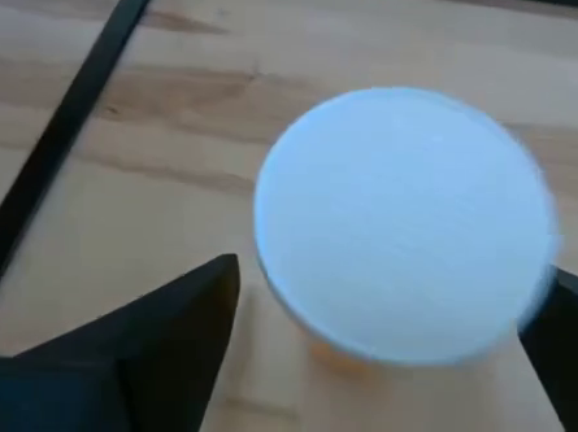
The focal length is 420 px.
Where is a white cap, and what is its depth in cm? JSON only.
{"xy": [405, 230], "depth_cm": 6.4}
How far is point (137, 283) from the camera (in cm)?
13.0
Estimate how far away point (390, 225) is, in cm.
6.4
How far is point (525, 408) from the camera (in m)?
0.118
